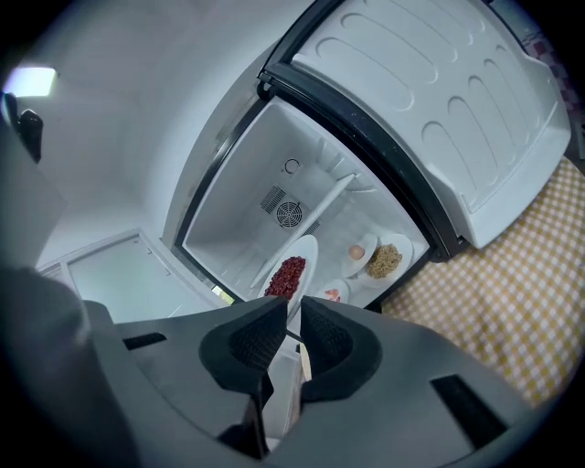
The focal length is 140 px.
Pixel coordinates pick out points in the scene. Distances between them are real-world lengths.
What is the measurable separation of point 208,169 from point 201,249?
0.197 meters

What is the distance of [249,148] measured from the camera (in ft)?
0.786

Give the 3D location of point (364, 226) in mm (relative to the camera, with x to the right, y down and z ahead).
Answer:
(226, -15, 421)

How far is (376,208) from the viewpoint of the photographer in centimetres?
30.5

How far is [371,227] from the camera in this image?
1.354ft

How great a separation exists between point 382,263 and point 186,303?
5.354 ft

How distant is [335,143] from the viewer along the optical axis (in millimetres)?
199

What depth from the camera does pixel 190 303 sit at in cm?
110.1

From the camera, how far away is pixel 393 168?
0.155 metres

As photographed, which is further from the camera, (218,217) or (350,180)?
(218,217)

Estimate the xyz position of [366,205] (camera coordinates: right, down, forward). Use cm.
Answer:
(19.2, -6.8, 33.9)

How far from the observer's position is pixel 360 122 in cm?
13.8

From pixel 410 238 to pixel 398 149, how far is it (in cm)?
21.1

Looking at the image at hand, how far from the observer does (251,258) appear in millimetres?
428

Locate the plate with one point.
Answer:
(303, 252)

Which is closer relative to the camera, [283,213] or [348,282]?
[348,282]

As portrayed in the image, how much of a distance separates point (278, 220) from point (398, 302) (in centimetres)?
40.2

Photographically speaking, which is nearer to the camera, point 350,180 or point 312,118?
point 312,118
